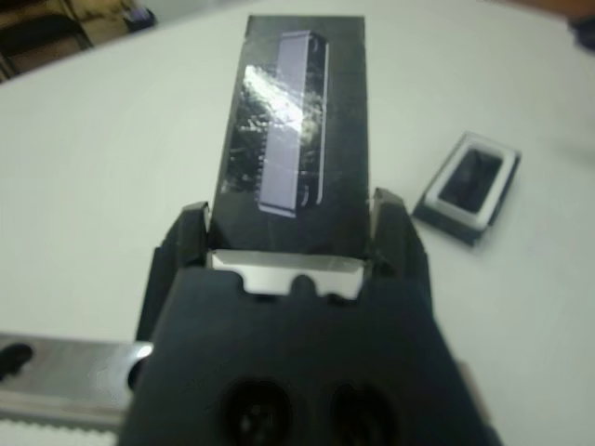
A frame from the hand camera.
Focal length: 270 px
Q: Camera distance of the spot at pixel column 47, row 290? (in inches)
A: 7.7 in
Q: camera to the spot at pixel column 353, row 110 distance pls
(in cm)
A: 12.0 cm
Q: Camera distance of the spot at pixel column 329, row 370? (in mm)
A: 43 mm
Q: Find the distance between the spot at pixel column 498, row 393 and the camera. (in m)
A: 0.154 m
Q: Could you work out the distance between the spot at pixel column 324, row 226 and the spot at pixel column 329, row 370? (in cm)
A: 5.9 cm
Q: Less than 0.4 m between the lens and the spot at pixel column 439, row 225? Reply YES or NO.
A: YES
